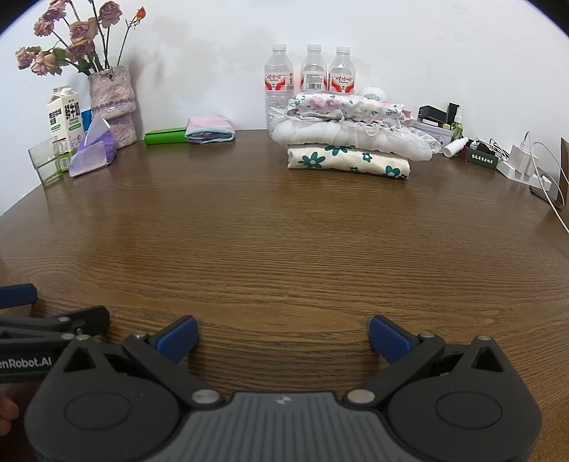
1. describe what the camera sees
A mostly clear dark wooden table seen past black gripper fingers with blue tips, with bottles, folded fabric, a vase of flowers and some small electronics along the far edge by a white wall.
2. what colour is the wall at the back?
white
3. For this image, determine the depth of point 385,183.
33.8 centimeters.
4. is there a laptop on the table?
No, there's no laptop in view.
